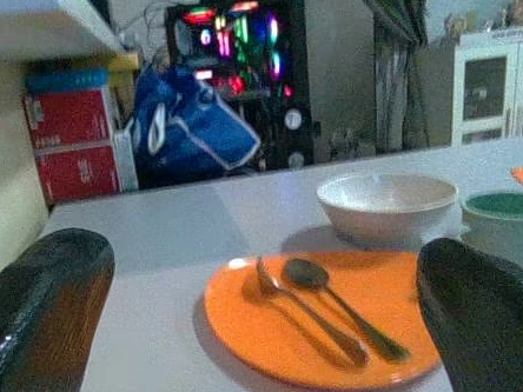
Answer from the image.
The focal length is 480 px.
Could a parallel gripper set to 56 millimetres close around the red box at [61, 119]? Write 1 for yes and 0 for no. 0
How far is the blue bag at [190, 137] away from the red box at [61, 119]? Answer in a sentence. The Euclidean distance from the blue bag at [190, 137] to the red box at [61, 119] measures 245 millimetres.
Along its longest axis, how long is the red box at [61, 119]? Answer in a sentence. Measured end to end, the red box at [61, 119] is approximately 151 millimetres.
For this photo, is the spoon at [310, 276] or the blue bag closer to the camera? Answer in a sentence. From the camera's viewpoint, the closer of the spoon at [310, 276] and the blue bag is the spoon.
